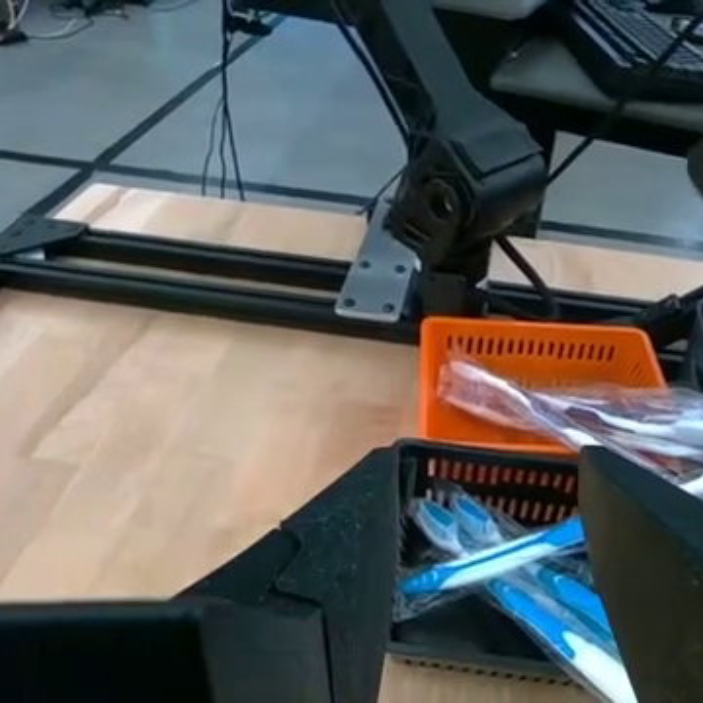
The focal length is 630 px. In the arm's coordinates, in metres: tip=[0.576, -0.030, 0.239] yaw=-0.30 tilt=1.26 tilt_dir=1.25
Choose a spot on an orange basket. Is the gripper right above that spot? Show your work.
Orange basket: at (545, 354)
Spot straight below the gripper: below the image
Error right in the image ≈ 0.082 m
Error up in the image ≈ 0.268 m
Image right, in the arm's axes = (cos(yaw), sin(yaw)) = (cos(-0.30), sin(-0.30)) = (0.955, -0.296)
Image up, in the arm's axes = (-sin(yaw), cos(yaw)) = (0.296, 0.955)
Move = error right × image right + error up × image up = 0.082 × (0.955, -0.296) + 0.268 × (0.296, 0.955) = (0.158, 0.232) m
New position = tip + move = (0.576, -0.030) + (0.158, 0.232) = (0.734, 0.202) m
Length of the move = √(0.158² + 0.232²) = 0.281 m
Lined up (within 0.02 m)? 0.281 ≥ 0.02, so no
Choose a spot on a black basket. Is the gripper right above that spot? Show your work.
Black basket: at (463, 637)
Spot straight below the gripper: below the image
Error right in the image ≈ 0.023 m
Error up in the image ≈ 0.088 m
Image right, in the arm's axes = (cos(yaw), sin(yaw)) = (cos(-0.30), sin(-0.30)) = (0.955, -0.296)
Image up, in the arm's axes = (-sin(yaw), cos(yaw)) = (0.296, 0.955)
Move = error right × image right + error up × image up = 0.023 × (0.955, -0.296) + 0.088 × (0.296, 0.955) = (0.048, 0.077) m
New position = tip + move = (0.576, -0.030) + (0.048, 0.077) = (0.624, 0.047) m
Length of the move = √(0.048² + 0.077²) = 0.091 m
Lined up (within 0.02 m)? 0.091 ≥ 0.02, so no
